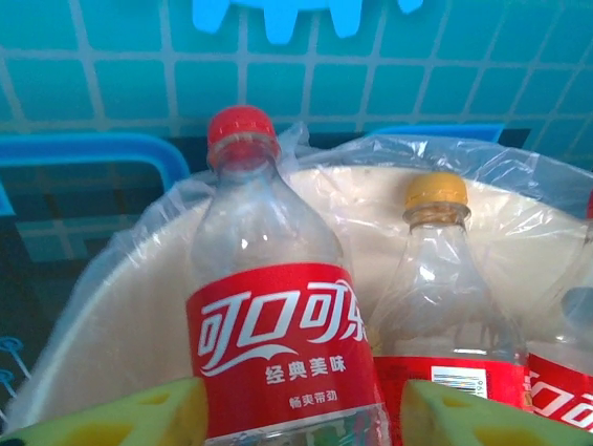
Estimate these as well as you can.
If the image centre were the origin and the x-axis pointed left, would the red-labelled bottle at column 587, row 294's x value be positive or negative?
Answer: Negative.
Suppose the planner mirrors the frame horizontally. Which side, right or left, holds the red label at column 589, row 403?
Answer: Left.
